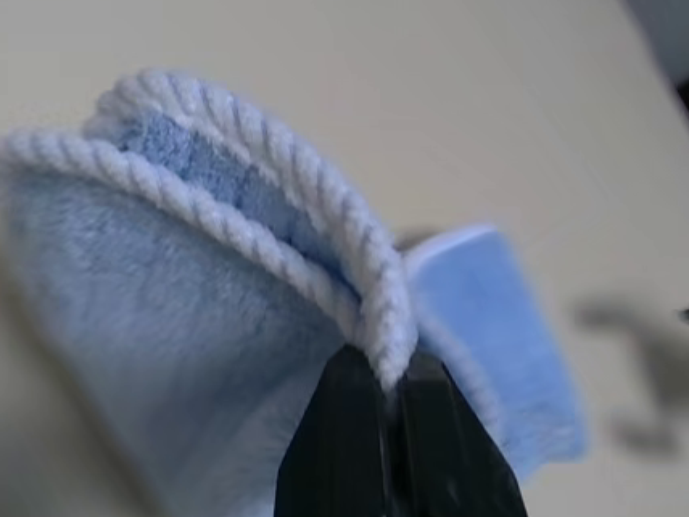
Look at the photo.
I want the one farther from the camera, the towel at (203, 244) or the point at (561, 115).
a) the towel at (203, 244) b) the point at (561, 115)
b

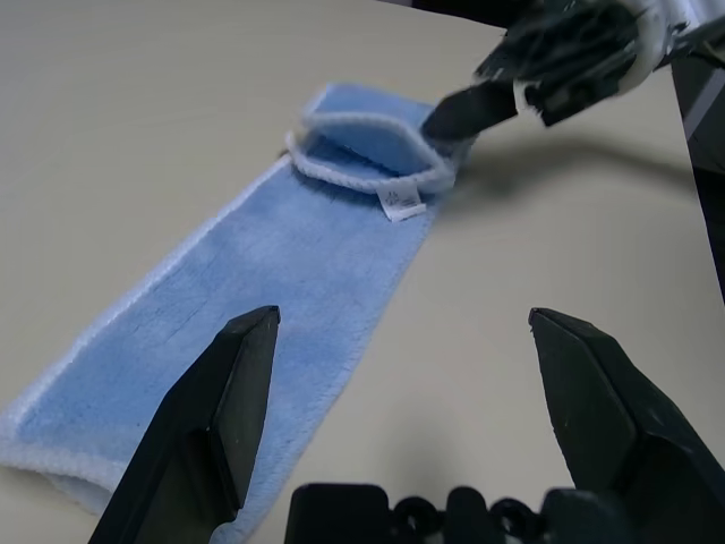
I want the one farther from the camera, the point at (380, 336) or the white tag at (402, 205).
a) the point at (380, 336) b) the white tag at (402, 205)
b

